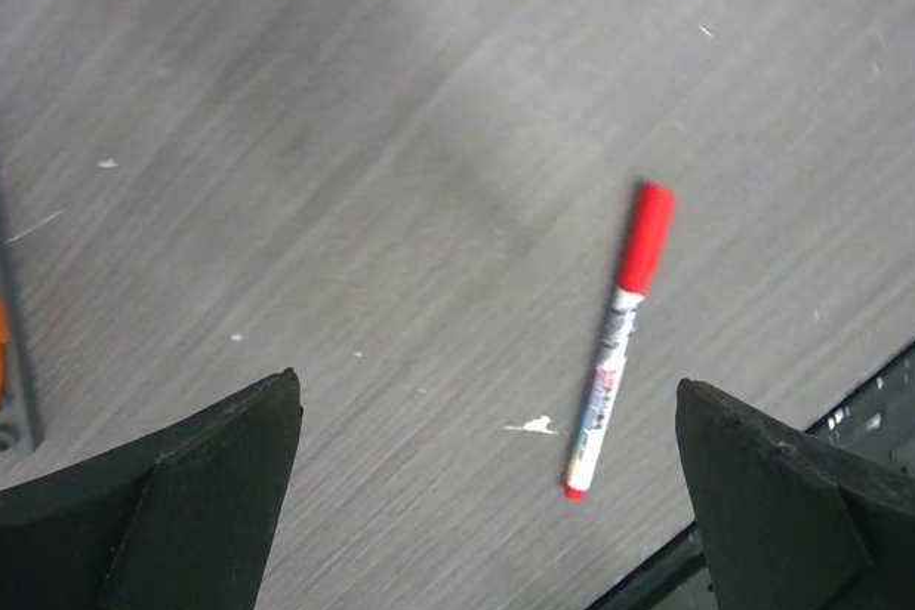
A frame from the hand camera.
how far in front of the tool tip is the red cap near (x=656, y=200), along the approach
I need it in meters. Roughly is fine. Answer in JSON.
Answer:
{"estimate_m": 0.10}
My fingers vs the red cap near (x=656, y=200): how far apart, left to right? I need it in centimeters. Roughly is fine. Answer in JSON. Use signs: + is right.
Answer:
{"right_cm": 6}
